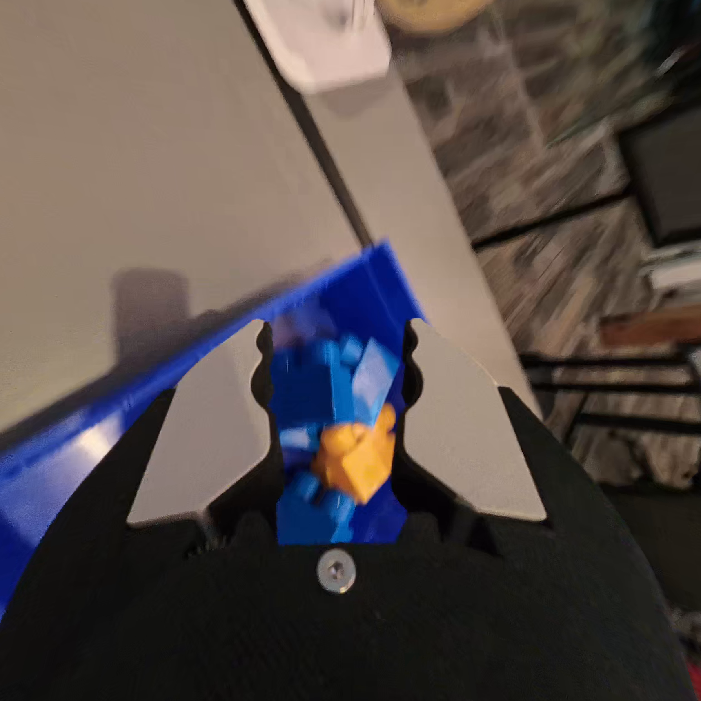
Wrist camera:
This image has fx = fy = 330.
The camera sees the surface at (691, 590) at a depth of 890 millimeters.
The depth at the surface at (369, 375) is 267 millimeters.
As for the surface at (630, 141) and the surface at (588, 117), the farther away is the surface at (588, 117).
The depth of the surface at (664, 168) exceeds that of the surface at (337, 546) by 490 millimeters.
The distance from the camera to the surface at (30, 555) is 190 millimeters.
